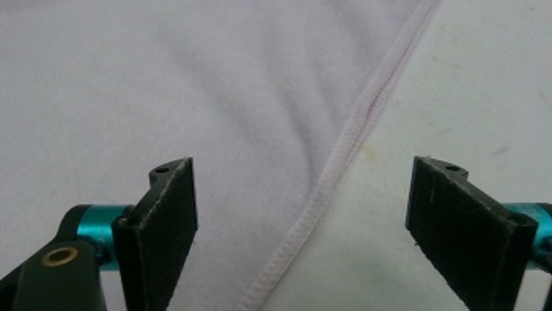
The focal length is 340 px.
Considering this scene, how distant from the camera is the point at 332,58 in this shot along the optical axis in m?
0.197

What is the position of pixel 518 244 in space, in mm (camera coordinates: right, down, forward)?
(43, 16, 62)

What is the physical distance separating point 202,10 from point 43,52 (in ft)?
0.382

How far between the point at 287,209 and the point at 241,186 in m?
0.024

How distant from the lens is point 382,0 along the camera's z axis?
0.750 ft

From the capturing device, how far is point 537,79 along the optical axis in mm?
170

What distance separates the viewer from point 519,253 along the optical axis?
62mm

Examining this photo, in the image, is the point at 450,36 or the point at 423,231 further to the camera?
the point at 450,36

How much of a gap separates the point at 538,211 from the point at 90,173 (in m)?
0.171

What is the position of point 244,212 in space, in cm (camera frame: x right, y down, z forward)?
(-1.3, 2.4, 14.1)

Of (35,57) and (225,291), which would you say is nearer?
(225,291)

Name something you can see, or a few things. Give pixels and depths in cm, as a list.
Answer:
- hem [326,184]: 14.5 cm

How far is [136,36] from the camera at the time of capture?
236 millimetres

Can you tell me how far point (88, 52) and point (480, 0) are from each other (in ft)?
0.837

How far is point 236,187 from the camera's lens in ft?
0.489

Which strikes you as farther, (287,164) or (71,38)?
(71,38)

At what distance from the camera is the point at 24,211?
154 millimetres

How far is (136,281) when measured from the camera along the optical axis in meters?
0.068
